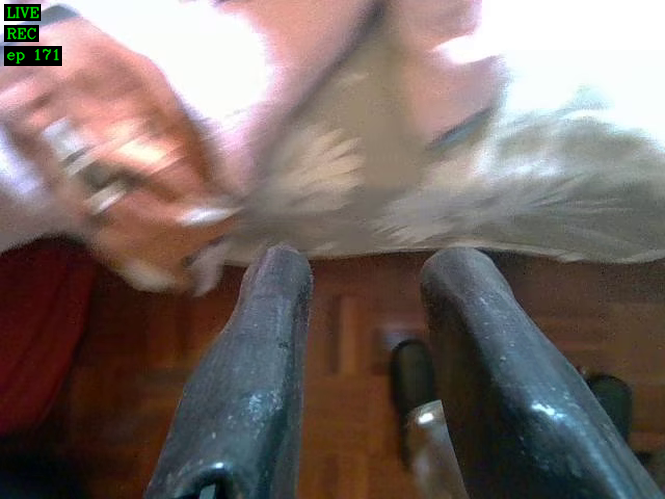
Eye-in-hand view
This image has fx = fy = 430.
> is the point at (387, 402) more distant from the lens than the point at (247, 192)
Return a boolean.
true
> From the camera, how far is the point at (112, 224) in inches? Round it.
10in
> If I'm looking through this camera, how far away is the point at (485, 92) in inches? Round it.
10in
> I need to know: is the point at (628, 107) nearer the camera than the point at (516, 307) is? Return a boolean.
false
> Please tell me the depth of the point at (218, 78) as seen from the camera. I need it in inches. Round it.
9in
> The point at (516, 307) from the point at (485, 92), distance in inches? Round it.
8in
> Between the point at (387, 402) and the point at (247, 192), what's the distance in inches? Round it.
20in
